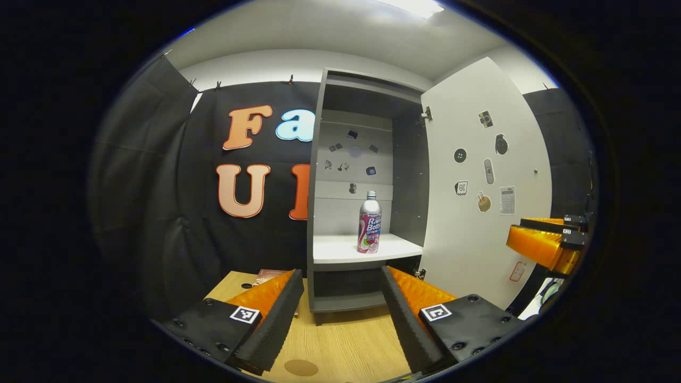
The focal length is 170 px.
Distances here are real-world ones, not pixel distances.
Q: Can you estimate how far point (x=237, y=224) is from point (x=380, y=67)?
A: approx 1756 mm
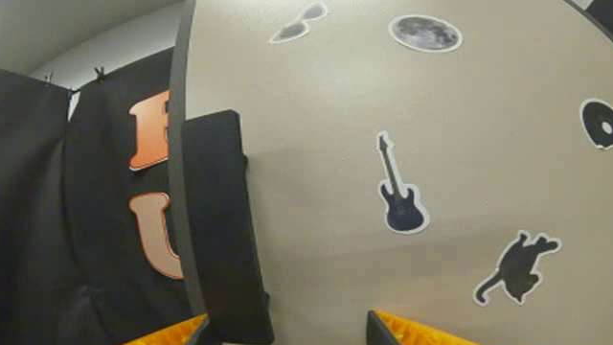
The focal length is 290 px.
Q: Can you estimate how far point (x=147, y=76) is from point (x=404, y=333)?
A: approx 1159 mm
